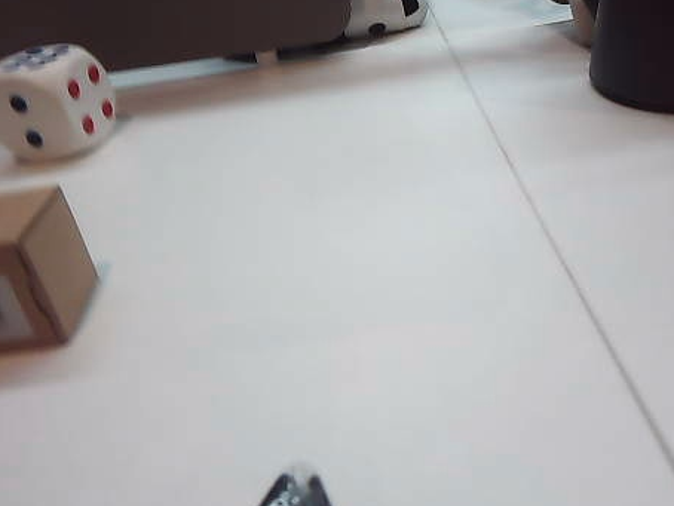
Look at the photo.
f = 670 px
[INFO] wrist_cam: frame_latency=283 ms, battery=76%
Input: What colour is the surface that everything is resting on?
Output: White.
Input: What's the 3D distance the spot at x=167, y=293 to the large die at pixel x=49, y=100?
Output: 0.268 m
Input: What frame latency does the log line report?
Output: The log reports a frame latency of 283 ms.
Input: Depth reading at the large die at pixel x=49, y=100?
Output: 0.579 m
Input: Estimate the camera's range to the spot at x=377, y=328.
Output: 0.351 m
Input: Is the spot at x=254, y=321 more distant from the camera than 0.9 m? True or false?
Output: false
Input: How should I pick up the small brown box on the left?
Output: Gently, by its sides.
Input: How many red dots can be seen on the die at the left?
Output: There are four red dots.
